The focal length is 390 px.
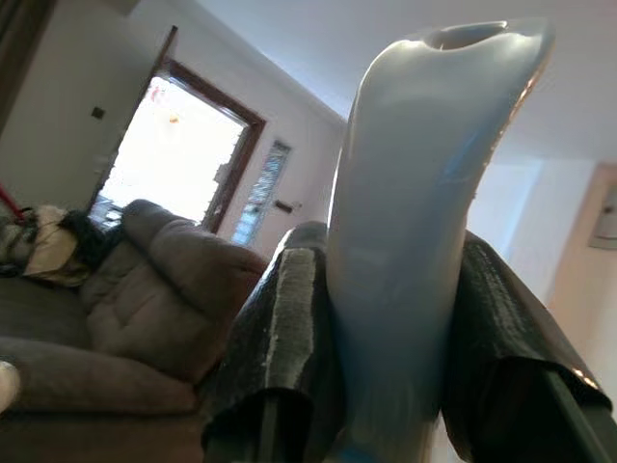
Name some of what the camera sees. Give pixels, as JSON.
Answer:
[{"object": "handle", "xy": [405, 241]}]

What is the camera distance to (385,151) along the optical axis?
0.204ft

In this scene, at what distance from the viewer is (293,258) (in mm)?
67

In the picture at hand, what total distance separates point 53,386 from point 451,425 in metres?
1.001

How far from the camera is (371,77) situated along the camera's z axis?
68 millimetres

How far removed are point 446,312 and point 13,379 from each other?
100.6 cm

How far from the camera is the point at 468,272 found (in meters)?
0.064

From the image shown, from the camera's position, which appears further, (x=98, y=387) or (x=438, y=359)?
(x=98, y=387)

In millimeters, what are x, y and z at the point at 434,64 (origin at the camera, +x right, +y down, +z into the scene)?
(20, -27, 64)

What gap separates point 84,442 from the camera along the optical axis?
852 mm

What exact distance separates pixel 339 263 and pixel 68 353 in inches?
42.64

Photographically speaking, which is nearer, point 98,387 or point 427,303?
point 427,303

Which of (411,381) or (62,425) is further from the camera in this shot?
(62,425)

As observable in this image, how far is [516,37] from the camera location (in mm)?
64

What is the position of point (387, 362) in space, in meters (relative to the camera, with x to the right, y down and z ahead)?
(0.013, 0.022, 0.064)

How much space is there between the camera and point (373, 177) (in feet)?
0.202

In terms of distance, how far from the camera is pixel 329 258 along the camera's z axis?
6.4 cm
